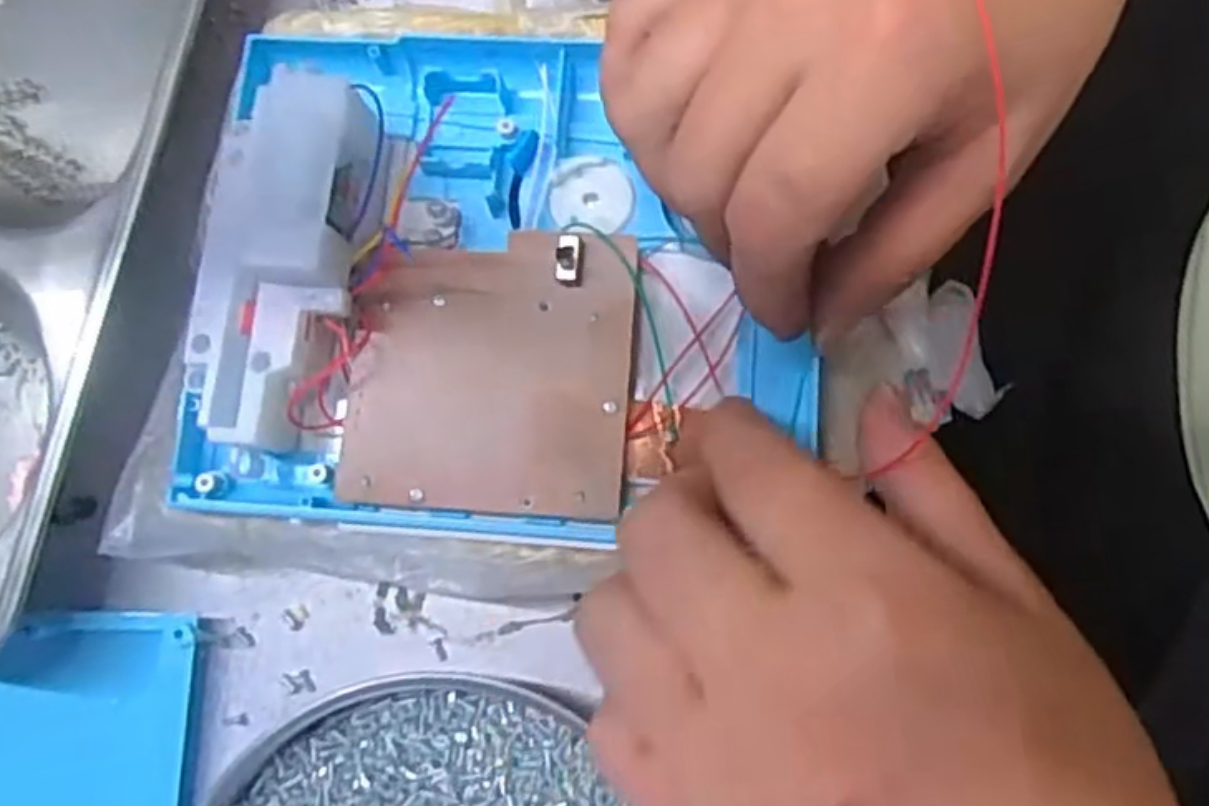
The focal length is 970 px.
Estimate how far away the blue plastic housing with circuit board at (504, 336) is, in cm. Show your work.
Opposite edges: (186, 353), (677, 358)
Physical size ≈ 12.6 cm
Apparent size = √((677 − 186)² + (358 − 353)²) = 491 px
Distance from the camera = focal length × physical size ÷ apparent size = 970 × 12.6 ÷ 491 = 24.9 cm
